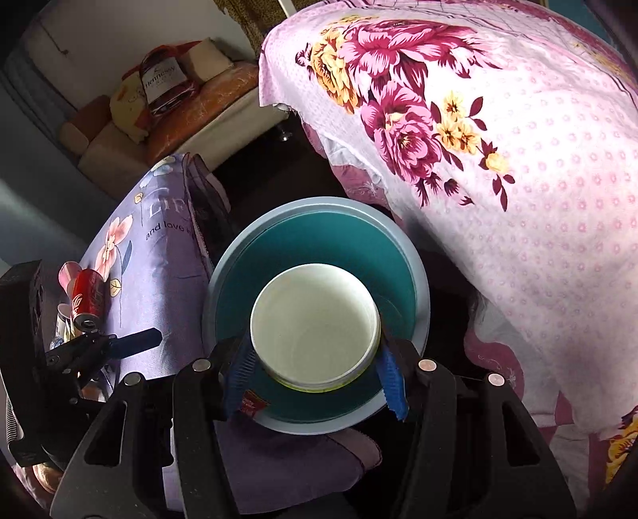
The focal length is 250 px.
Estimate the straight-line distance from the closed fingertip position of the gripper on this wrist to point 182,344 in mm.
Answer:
155

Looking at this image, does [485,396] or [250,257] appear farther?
[250,257]

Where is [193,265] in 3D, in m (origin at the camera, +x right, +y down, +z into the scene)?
(-0.160, 0.010, 0.294)

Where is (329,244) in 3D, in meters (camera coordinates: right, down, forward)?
(0.018, -0.016, 0.303)

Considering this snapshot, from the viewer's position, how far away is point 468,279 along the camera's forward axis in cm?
22.2

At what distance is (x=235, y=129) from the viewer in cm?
91.4

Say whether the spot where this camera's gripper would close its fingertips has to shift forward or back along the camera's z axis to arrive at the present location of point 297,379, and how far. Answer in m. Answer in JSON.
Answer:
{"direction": "back", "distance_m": 0.036}

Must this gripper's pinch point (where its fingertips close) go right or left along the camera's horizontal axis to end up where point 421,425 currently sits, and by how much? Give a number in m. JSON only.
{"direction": "right", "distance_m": 0.027}

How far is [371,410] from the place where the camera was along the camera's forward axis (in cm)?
15.6

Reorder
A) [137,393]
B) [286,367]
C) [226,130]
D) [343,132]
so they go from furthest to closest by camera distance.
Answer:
[226,130] > [343,132] > [286,367] > [137,393]

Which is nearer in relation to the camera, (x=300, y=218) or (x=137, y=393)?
(x=137, y=393)

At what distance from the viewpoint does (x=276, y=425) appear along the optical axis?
0.18 m

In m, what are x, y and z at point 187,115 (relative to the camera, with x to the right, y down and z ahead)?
(-0.546, -0.608, 0.817)

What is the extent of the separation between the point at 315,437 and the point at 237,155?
1303 millimetres

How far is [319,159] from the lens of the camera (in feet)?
3.33

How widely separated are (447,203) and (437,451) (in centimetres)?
22.9

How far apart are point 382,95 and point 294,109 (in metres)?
0.36

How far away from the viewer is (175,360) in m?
0.18

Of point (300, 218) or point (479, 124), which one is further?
point (300, 218)

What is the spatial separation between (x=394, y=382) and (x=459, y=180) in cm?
18.8

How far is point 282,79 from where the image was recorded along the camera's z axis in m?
0.41

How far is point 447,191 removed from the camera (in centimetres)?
21.1

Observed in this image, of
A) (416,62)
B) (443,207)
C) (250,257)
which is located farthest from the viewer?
(250,257)

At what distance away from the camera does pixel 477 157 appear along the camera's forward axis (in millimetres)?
150

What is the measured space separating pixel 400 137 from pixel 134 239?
39.7 cm

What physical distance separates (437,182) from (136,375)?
0.27 m

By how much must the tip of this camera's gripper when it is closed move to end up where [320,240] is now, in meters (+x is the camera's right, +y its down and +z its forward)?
(0.006, -0.058, 0.172)
